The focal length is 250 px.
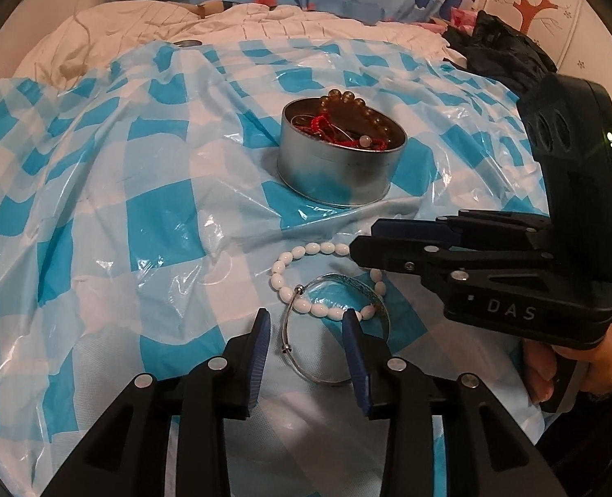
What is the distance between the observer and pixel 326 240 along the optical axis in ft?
0.565

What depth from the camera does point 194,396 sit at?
6.0 centimetres

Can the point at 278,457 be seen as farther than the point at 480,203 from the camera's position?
No

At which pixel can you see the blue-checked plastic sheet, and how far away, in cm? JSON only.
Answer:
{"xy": [100, 231], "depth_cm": 13.9}

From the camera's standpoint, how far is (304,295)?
0.145m

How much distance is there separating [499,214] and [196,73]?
0.348 meters

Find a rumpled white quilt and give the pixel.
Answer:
(141, 30)

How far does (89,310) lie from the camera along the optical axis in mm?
115

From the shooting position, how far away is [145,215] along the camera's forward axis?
15.0cm

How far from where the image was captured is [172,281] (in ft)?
0.472

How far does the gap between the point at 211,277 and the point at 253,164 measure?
9.3 centimetres

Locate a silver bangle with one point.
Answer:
(382, 309)

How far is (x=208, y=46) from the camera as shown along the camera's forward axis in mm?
386

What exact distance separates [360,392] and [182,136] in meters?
0.226

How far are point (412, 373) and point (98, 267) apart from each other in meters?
0.189

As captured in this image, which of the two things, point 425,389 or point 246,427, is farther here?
point 246,427

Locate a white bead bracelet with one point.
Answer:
(306, 248)

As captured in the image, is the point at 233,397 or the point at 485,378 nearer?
the point at 233,397

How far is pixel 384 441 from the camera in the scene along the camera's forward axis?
3.69 inches

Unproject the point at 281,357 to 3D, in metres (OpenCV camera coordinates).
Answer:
(-0.012, 0.054, 0.117)

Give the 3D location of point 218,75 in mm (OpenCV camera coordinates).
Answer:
(-103, -205, 235)
